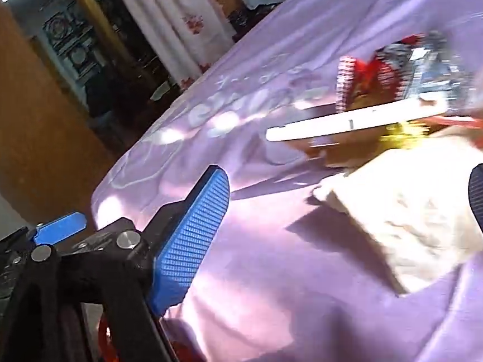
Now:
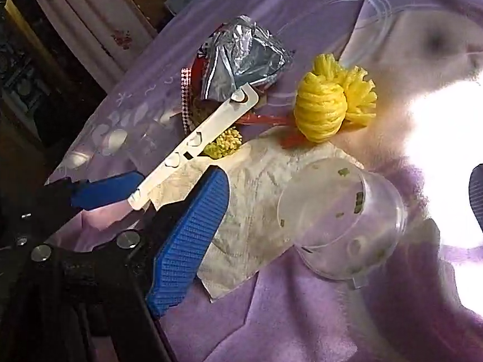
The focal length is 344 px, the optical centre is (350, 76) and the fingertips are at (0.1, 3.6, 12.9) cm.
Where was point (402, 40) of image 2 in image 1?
out of view
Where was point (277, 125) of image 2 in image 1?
[462, 124]
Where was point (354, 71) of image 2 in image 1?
out of view
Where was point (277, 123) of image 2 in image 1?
[462, 122]
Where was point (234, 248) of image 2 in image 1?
[441, 241]
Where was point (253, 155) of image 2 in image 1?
[453, 150]
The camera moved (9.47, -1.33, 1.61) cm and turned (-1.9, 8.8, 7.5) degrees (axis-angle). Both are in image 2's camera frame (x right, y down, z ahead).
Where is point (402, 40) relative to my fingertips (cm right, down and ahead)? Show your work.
Match in image 1: out of view, so can't triangulate
Depth by eye ≈ 24.7 cm
Right of the camera = (x - centre x) · depth / focal length = (402 - 350) · 24.7 / 344 = 3.7 cm
Down from the camera = (y - centre y) · depth / focal length = (40 - 76) · 24.7 / 344 = -2.6 cm
Offset = (right, down, depth) - fingertips = (3.7, -2.6, 24.7) - (0.1, 3.6, 12.9) = (3.6, -6.2, 11.8) cm
Between the fingers? no
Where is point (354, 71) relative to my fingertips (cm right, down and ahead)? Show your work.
Match in image 1: out of view, so can't triangulate
Depth by eye ≈ 19.0 cm
Right of the camera = (x - centre x) · depth / focal length = (354 - 350) · 19.0 / 344 = 0.2 cm
Down from the camera = (y - centre y) · depth / focal length = (71 - 76) · 19.0 / 344 = -0.3 cm
Offset = (right, down, depth) - fingertips = (0.2, -0.3, 19.0) - (0.1, 3.6, 12.9) = (0.1, -3.9, 6.1) cm
Between the fingers? no
